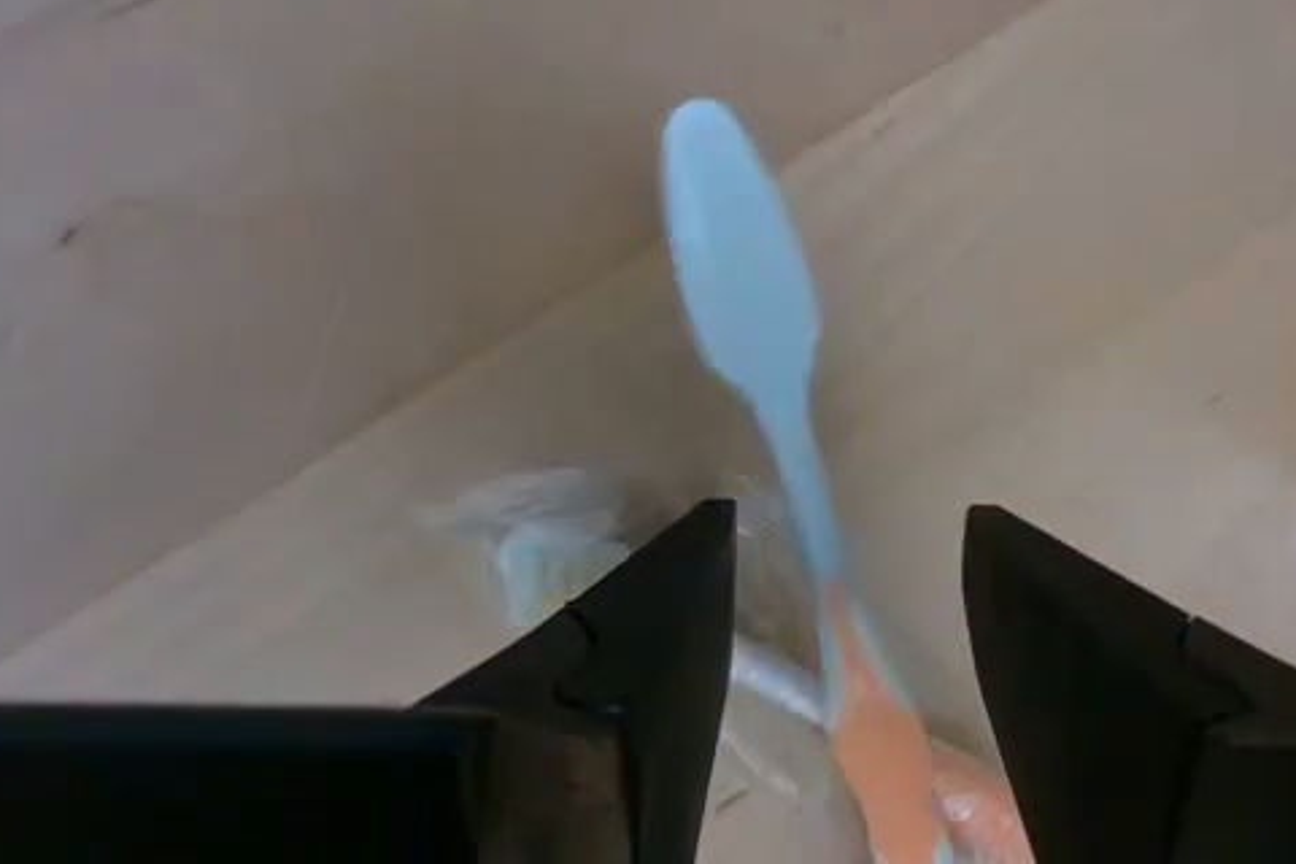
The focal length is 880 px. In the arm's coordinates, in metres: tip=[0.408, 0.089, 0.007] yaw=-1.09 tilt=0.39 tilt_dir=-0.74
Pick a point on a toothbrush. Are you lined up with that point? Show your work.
Toothbrush: at (773, 406)
Where the gripper would land: (820, 516)
Offset right in the image: about -0.006 m
Offset up in the image: about 0.016 m
Image right, in the arm's axes = (cos(yaw), sin(yaw)) = (cos(-1.09), sin(-1.09)) = (0.462, -0.887)
Image up, in the arm's axes = (-sin(yaw), cos(yaw)) = (0.887, 0.462)
Move = offset right * image right + offset up * image up = -0.006 * (0.462, -0.887) + 0.016 * (0.887, 0.462) = (0.011, 0.013) m
Target = tip + move = (0.408, 0.089) + (0.011, 0.013) = (0.419, 0.102) m
Length of the move = sqrt(0.011^2 + 0.013^2) = 0.017 m
Lined up (within 0.02 m)? 0.017 < 0.02, so yes
